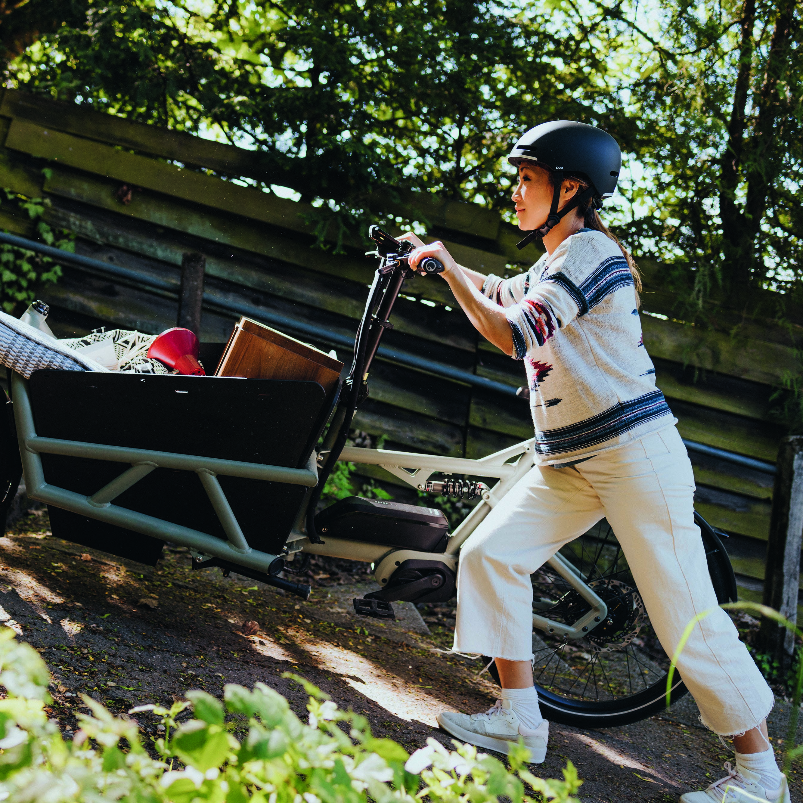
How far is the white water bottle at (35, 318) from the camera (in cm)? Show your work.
Endpoints: (19, 318), (55, 337)
True span ≈ 16.0 cm
Span in pixels = √((55 - 19)² + (337 - 318)²) = 41 px
Focal length ≈ 790 px
Distance = focal length · true span / span in pixels = 790 · 16.0 / 41 = 308.3 cm
